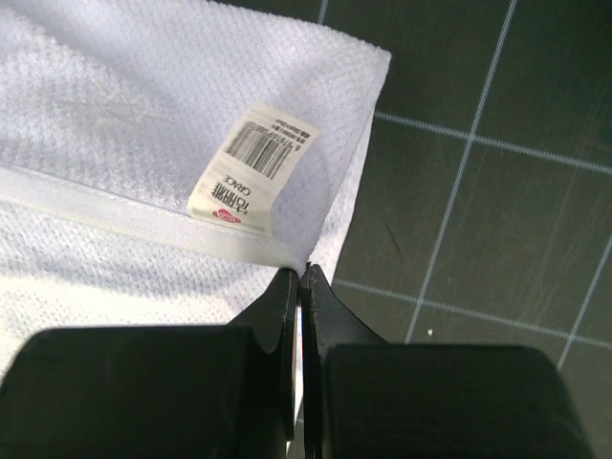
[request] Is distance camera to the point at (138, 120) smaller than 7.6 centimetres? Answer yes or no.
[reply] no
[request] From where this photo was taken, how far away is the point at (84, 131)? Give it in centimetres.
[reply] around 16.8 centimetres
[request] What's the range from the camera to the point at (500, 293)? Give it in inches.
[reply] around 9.6 inches
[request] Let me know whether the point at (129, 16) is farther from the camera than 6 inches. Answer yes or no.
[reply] yes
